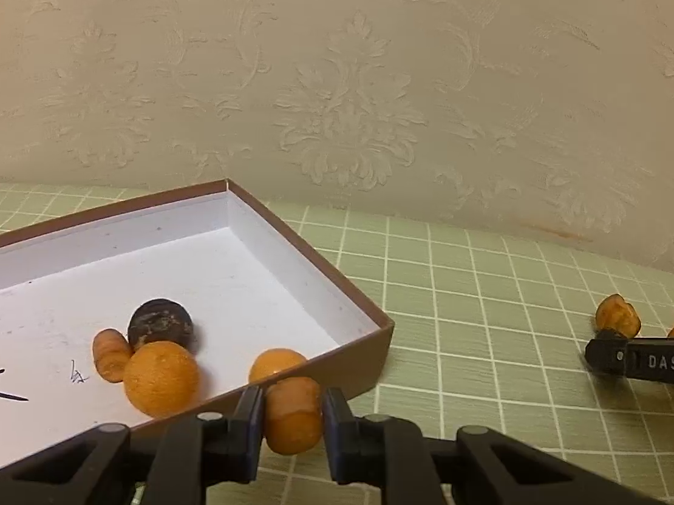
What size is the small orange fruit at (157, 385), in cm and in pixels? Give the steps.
Real size ≈ 3.8 cm
Endpoints: (144, 412), (178, 344)
Apparent size = √((178 - 144)² + (412 - 344)²) = 76 px
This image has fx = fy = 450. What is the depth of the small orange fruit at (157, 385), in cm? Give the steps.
Distance from the camera = focal length × real size / apparent size = 450 × 3.8 / 76 = 22.5 cm
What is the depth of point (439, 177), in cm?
41.6
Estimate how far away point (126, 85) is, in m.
0.41
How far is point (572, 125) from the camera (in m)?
0.35
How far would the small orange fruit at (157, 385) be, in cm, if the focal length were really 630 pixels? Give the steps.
Distance from the camera = focal length × real size / apparent size = 630 × 3.8 / 76 = 31.5 cm
